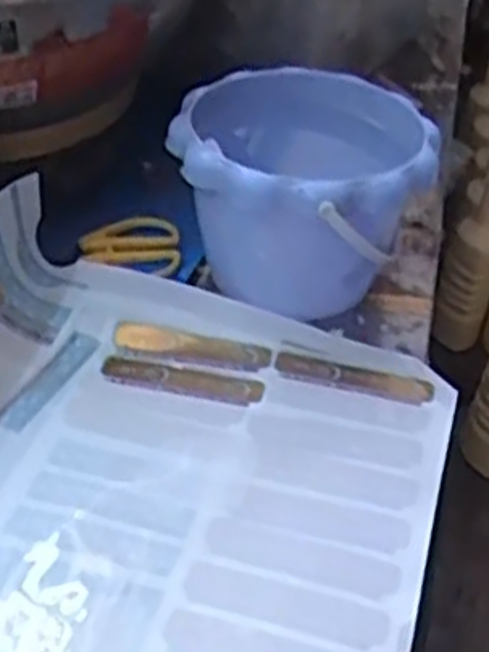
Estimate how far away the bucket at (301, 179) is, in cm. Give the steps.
Opposite edges: (166, 148), (440, 148)
True size ≈ 16.9 cm
Size in the image = 440 − 166 = 274 px
Focal length ≈ 1010 px
Depth = focal length × true size ÷ size in the image = 1010 × 16.9 ÷ 274 = 62.3 cm
